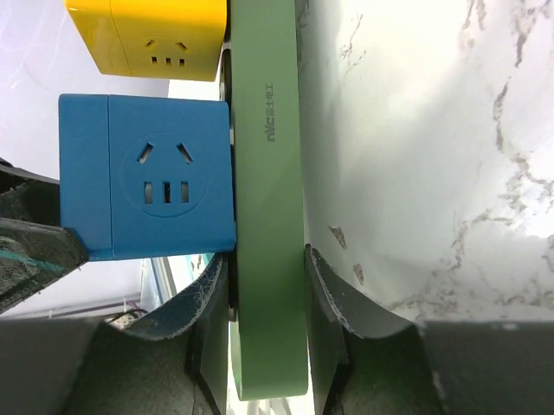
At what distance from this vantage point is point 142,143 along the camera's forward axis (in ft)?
0.390

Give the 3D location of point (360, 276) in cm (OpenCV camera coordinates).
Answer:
(3.7, 3.0, 14.7)

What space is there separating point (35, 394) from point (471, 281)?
11.1 cm

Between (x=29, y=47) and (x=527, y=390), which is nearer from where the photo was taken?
(x=527, y=390)

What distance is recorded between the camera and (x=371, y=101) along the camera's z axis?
13.5 cm

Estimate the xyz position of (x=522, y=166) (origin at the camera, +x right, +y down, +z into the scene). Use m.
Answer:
(0.066, -0.011, 0.090)

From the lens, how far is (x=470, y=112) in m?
0.101

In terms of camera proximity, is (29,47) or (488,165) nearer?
(488,165)

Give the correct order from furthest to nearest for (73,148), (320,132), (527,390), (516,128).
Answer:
1. (320,132)
2. (73,148)
3. (516,128)
4. (527,390)

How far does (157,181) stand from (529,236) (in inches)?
4.50

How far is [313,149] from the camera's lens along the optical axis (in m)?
0.171

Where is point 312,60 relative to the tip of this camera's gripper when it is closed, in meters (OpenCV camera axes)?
(0.020, -0.094, 0.018)

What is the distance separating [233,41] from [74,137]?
70mm

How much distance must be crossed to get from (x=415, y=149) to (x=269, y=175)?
0.054 m

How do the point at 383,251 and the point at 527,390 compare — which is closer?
the point at 527,390

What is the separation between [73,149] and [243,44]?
0.247 feet

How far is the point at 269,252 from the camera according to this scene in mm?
130

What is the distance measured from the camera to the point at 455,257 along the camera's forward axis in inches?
4.25

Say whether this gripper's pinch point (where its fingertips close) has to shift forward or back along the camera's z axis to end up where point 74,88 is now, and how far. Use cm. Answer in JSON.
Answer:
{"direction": "forward", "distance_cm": 28.6}

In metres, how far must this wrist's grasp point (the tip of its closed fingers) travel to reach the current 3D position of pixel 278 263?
0.019

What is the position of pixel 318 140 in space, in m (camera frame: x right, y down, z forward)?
(0.021, -0.033, 0.167)

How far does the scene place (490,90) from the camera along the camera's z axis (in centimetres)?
9.5

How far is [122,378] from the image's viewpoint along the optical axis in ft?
0.099

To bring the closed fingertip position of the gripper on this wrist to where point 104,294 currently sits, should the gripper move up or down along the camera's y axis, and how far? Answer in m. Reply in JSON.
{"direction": "down", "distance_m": 0.167}

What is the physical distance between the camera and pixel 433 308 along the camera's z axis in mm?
116

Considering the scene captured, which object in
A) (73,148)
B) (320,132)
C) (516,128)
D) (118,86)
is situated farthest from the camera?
(118,86)

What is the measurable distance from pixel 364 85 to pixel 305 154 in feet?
0.162
